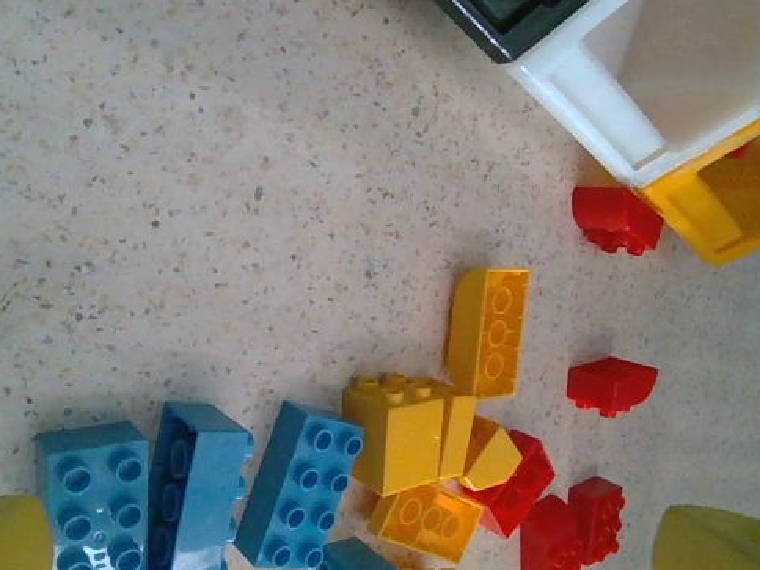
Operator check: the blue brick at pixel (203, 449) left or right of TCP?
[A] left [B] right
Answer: [A]
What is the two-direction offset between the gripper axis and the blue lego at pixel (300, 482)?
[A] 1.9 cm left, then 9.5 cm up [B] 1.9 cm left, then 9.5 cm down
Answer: [B]
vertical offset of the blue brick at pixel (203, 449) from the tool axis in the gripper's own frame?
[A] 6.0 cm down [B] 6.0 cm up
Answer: [A]
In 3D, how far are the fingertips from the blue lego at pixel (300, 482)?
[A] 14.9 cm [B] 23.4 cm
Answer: [A]
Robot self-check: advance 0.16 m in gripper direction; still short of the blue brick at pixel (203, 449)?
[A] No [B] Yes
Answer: [A]
